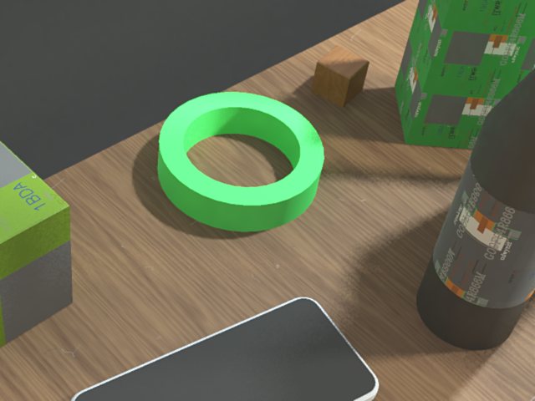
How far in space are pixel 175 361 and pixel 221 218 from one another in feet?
0.355

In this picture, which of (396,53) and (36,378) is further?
(396,53)

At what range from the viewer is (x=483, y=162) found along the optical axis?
463 mm

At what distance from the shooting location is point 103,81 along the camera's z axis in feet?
5.738

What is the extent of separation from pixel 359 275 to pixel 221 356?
4.33 inches

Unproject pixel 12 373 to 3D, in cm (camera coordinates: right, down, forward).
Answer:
(-13.4, 9.1, 49.1)

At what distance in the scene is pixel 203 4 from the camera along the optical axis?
1964 millimetres

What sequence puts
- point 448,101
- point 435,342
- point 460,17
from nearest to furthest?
point 435,342 → point 460,17 → point 448,101

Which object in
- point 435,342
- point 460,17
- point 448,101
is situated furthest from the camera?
point 448,101

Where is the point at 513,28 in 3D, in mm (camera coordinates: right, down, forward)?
(155, -108, 591)

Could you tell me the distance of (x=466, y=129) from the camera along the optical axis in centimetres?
65.1

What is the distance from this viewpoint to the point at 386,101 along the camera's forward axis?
2.268ft

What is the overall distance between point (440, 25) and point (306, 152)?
0.117 metres

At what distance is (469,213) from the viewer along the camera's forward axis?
19.02 inches

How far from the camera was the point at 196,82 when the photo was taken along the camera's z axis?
5.849ft

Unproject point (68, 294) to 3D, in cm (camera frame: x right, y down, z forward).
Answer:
(-11.0, 5.2, 51.9)

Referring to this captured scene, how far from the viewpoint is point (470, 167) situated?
47.8 cm

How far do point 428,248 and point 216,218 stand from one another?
13.6cm

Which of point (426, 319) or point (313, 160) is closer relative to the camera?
point (426, 319)

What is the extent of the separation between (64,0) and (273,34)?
0.432m

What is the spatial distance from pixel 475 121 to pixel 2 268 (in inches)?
13.46

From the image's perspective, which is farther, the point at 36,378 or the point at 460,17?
the point at 460,17

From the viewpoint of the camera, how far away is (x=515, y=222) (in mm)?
465
